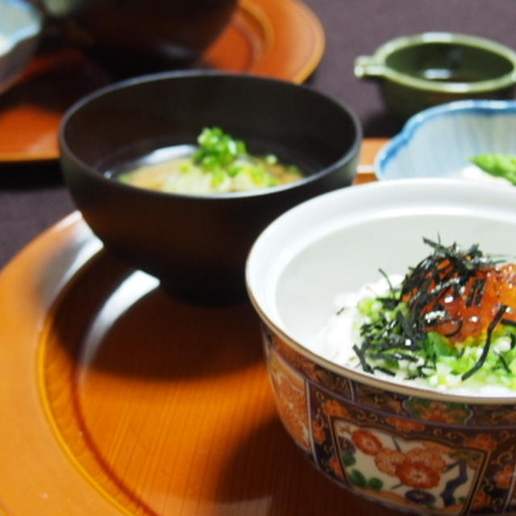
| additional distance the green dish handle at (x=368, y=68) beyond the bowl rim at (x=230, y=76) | 9.7 cm |
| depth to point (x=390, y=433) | 35.2 cm |
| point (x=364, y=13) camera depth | 80.2 cm |
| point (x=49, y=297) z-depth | 45.3 cm |
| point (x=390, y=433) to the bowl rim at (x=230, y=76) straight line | 20.7 cm |
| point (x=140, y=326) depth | 45.0 cm |
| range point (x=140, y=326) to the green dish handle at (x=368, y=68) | 22.0 cm |
